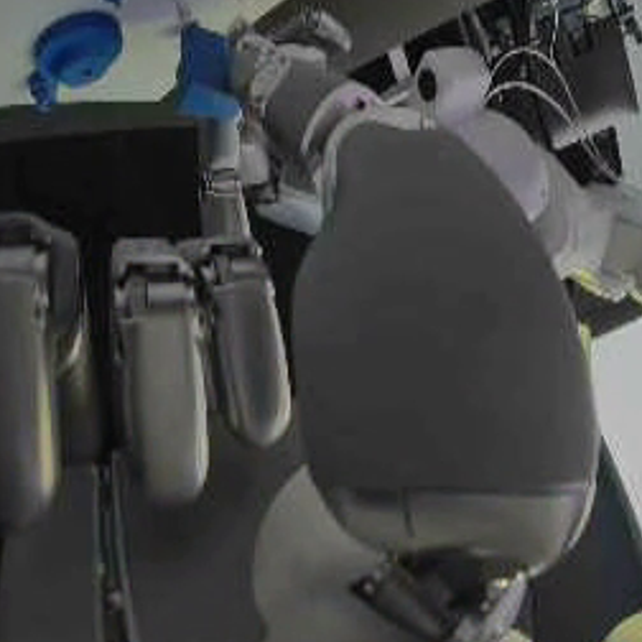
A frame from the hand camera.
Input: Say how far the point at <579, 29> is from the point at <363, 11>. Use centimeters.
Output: Approximately 126.7 centimeters.
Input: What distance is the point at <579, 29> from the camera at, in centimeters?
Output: Approximately 91.5 centimeters.
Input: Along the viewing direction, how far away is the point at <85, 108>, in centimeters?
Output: Approximately 26.5 centimeters.
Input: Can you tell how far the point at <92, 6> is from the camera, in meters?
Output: Approximately 0.138 meters.
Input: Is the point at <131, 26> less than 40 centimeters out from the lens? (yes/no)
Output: Yes.
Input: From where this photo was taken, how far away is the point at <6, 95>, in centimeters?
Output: Approximately 15.9 centimeters.
